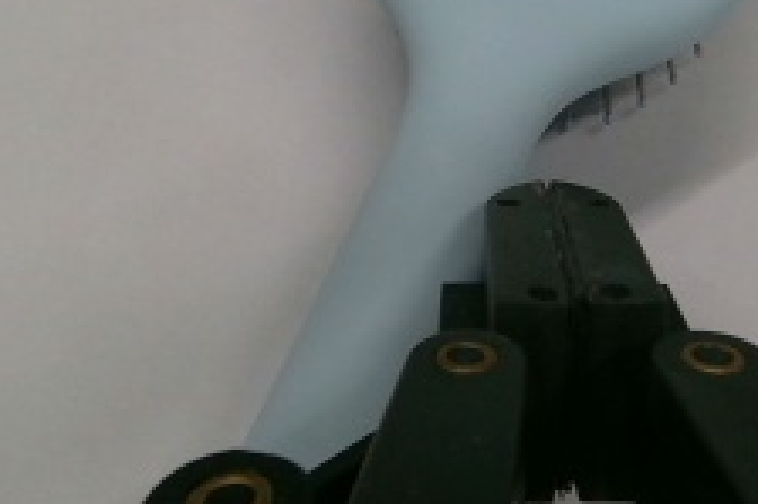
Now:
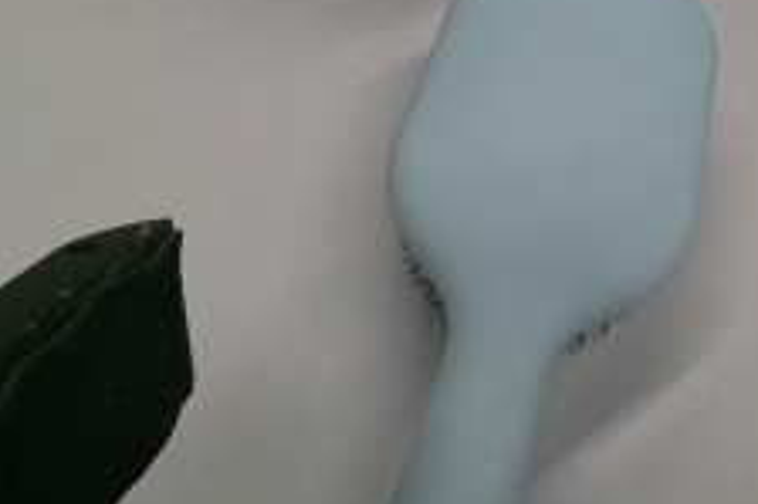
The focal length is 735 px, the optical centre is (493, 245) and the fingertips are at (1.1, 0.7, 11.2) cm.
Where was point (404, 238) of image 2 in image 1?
out of view
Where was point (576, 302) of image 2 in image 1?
[584, 48]
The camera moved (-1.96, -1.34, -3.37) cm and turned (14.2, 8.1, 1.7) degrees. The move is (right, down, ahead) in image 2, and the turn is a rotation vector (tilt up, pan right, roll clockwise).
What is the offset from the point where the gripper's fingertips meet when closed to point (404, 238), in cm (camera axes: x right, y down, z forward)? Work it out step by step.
Same point in image 1: out of view, so can't triangulate
Depth ≈ 15.7 cm
Right of the camera = (x - centre x) · depth / focal length = (404 - 493) · 15.7 / 735 = -1.9 cm
Down from the camera = (y - centre y) · depth / focal length = (238 - 245) · 15.7 / 735 = -0.1 cm
Offset = (right, down, depth) - fingertips = (-1.9, -0.1, 15.7) - (1.1, 0.7, 11.2) = (-3.0, -0.8, 4.5) cm
Would closing now pinch that exact spot? no
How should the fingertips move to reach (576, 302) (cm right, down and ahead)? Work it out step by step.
Same point in image 1: (584, 48)
Lens distortion: small
Without the rotation = (584, 48) rotated by (-14.2, -8.1, -1.7) degrees = (475, 235)
Shift in x = 475 - 576 = -101 px
Pixels from centre = 475 - 493 = -18 px
Depth = (focal length · move right - pixels from centre · move ahead) / shift = (735 · (-1.96) - (-18) · (-3.37)) / (-101) = (-1440.6 - 60.66) / (-101) = -1501.26 / (-101) = 14.9 cm
Right of the camera = (x - centre x) · depth / focal length = (576 - 493) · 14.9 / 735 = 1.7 cm
Down from the camera = (y - centre y) · depth / focal length = (302 - 245) · 14.9 / 735 = 1.2 cm
Offset = (right, down, depth) - fingertips = (1.7, 1.2, 14.9) - (1.1, 0.7, 11.2) = (0.6, 0.5, 3.7) cm
Would closing now pinch that exact spot? no
